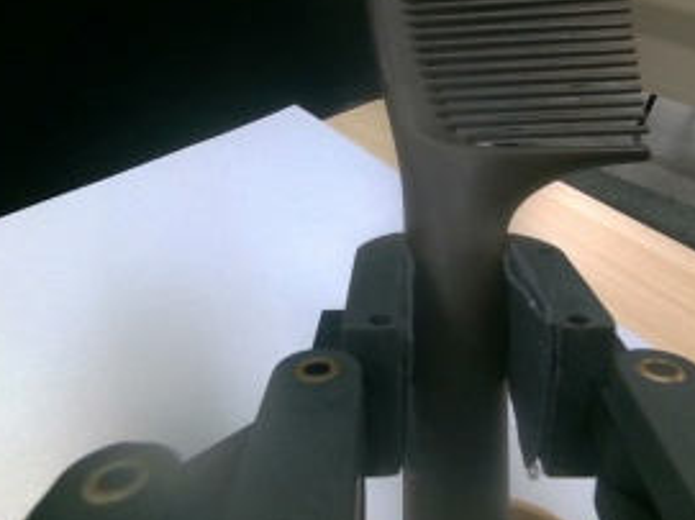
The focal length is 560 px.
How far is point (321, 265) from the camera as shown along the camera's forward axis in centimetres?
32.8

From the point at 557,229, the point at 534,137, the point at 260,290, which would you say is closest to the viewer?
the point at 534,137

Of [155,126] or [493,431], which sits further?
[155,126]

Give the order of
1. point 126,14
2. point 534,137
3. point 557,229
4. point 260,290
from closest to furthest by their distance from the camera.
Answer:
point 534,137 → point 260,290 → point 557,229 → point 126,14

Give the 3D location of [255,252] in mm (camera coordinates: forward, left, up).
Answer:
(346, 55, 5)

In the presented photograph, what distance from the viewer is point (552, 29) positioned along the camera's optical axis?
82 mm

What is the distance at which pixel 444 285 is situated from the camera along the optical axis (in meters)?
0.081

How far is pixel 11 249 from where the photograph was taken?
15.26 inches

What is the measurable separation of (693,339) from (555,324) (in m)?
0.255

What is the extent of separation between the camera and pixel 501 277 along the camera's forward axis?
0.082 meters

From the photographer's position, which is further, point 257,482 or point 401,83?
point 401,83

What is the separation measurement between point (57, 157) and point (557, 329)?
2.122 feet

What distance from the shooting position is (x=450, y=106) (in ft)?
0.267

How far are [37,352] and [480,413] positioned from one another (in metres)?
0.292

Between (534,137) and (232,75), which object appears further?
(232,75)

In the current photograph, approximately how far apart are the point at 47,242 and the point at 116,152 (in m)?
0.293

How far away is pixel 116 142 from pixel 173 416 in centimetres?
47.2

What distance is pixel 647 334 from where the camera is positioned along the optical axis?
0.278 metres

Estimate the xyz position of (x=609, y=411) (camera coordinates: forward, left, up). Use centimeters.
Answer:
(6.5, -3.2, -1.9)

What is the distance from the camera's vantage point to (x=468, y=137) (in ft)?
0.262

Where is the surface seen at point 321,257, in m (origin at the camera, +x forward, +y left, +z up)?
(0.332, 0.014, 0.002)

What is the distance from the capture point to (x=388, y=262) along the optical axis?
3.33 inches
